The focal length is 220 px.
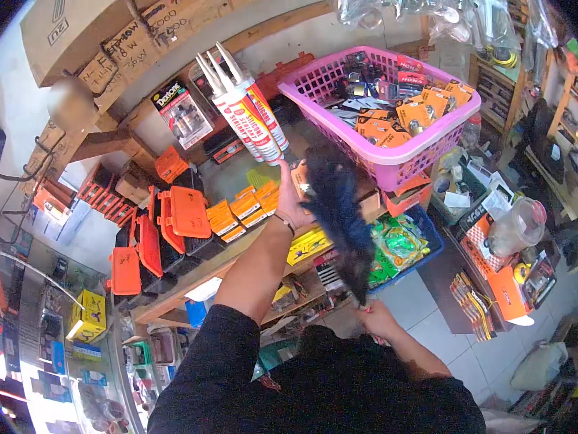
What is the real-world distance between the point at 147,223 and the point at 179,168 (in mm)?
214

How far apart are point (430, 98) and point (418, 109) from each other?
0.134 ft

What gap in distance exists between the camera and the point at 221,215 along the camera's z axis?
44.7cm

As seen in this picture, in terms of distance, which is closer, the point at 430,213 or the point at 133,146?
the point at 133,146

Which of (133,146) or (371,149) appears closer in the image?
(371,149)

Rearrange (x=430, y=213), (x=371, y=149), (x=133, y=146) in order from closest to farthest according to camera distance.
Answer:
(x=371, y=149)
(x=133, y=146)
(x=430, y=213)

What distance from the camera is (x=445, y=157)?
67.8 cm

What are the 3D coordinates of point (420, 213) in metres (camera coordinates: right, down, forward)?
(0.523, -0.014, 0.776)

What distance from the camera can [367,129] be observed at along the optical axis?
37.5 cm

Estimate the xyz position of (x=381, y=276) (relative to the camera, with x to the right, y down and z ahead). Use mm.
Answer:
(319, 202, 702)

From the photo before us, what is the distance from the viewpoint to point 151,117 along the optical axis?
1.797ft

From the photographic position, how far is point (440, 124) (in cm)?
26.3

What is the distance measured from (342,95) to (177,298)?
2.327ft

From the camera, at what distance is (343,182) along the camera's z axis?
0.41 meters

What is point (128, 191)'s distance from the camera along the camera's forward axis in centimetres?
55.7

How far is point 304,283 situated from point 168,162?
0.69 metres

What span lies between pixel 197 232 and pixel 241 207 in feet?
0.33

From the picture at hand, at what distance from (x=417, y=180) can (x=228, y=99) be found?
1.723ft

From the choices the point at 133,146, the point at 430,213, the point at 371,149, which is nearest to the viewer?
the point at 371,149

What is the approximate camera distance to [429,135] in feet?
0.88

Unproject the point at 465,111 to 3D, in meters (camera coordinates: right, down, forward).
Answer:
(0.309, -0.185, 0.262)

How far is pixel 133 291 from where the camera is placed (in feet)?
1.43
